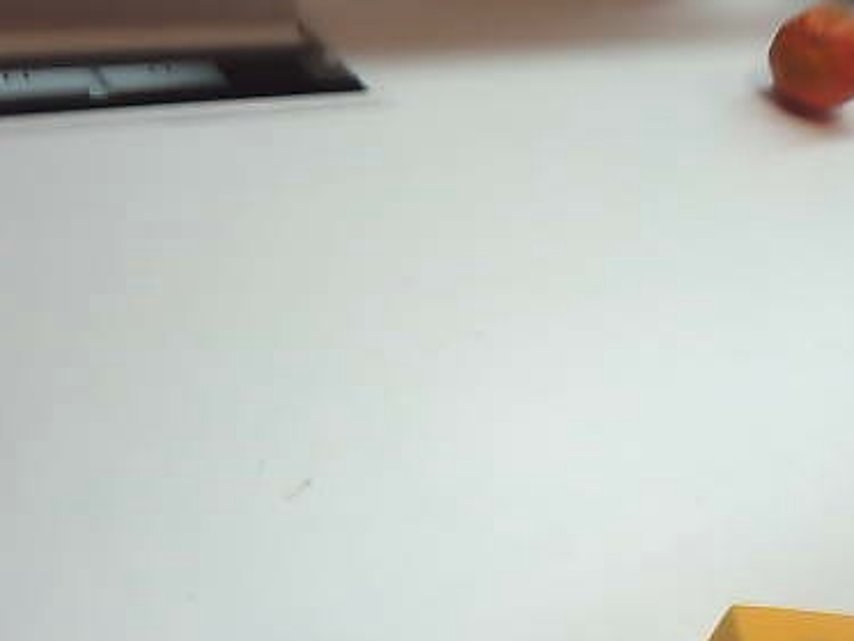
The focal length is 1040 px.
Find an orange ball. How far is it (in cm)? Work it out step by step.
Location: (823, 51)
Edge pixels: (823, 5), (823, 111)
Size in the image = 111 - 5 = 106 px
Real size ≈ 7.5 cm
Distance = focal length * real size / size in the image = 1040 * 7.5 / 106 = 73.6 cm
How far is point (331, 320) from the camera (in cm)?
46.9
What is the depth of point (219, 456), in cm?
39.2
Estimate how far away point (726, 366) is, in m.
0.526
